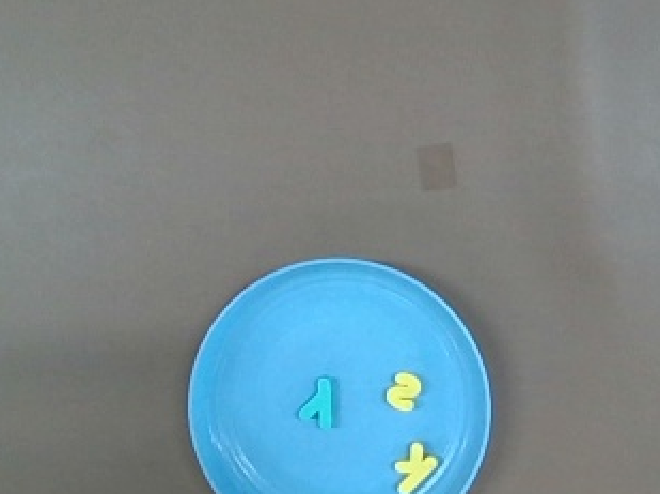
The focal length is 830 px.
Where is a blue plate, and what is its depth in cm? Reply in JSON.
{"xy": [302, 439], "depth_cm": 56.1}
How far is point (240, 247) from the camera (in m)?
0.558
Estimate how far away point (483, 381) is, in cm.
53.4
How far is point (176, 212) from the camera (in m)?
0.558
